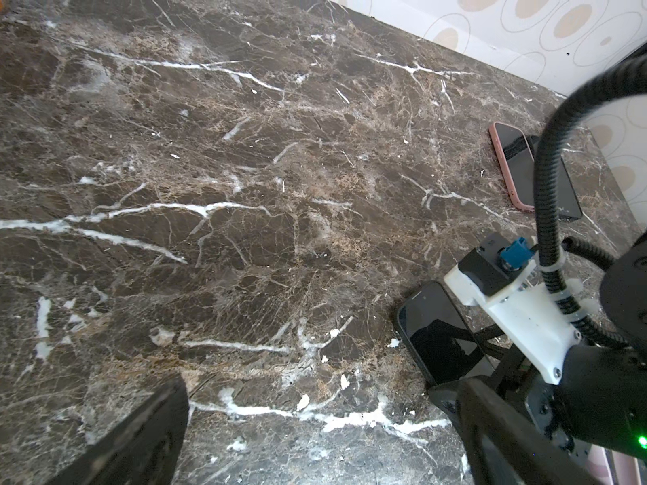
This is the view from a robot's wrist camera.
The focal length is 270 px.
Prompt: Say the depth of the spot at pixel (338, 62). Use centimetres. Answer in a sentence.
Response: Looking through the camera, the spot at pixel (338, 62) is about 38.2 centimetres away.

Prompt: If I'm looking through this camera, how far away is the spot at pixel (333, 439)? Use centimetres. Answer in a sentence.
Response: The spot at pixel (333, 439) lies at roughly 21.9 centimetres from the camera.

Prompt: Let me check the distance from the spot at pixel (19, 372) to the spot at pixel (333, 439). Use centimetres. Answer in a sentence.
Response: A string stretched from the spot at pixel (19, 372) to the spot at pixel (333, 439) would measure 21.7 centimetres.

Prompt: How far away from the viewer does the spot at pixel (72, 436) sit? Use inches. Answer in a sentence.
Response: The camera sees the spot at pixel (72, 436) at a depth of 6.6 inches.

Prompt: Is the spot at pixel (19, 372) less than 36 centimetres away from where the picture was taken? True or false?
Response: True.

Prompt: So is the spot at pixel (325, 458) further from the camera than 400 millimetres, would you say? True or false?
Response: False.

